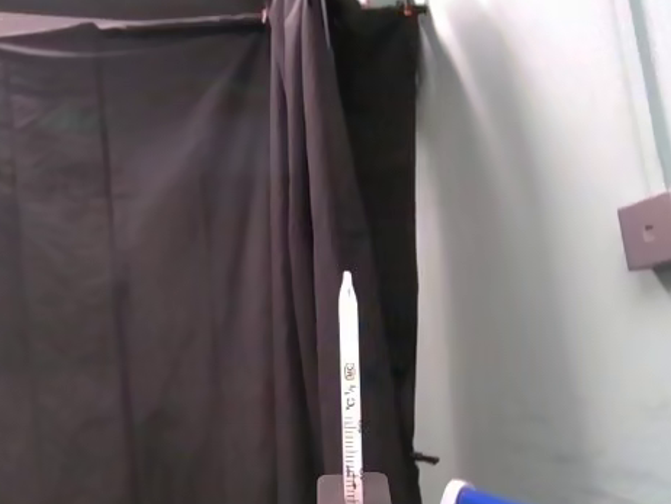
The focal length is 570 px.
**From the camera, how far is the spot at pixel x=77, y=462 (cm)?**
110.6 cm

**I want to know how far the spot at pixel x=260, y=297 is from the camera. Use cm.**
117.2 cm

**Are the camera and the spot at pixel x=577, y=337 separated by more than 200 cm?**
No

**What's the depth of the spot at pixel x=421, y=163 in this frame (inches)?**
54.5 in

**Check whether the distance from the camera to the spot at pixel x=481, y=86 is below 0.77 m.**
No

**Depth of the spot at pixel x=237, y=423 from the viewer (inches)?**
44.7 in

